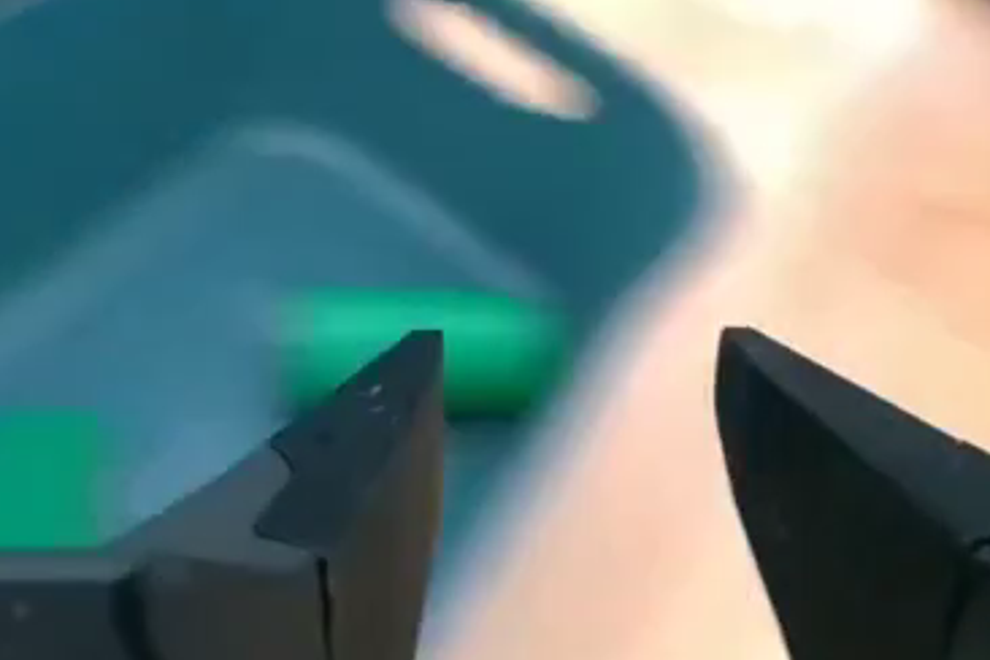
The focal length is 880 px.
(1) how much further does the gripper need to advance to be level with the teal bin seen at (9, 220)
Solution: The teal bin is 3.4in ahead.
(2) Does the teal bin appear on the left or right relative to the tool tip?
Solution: left
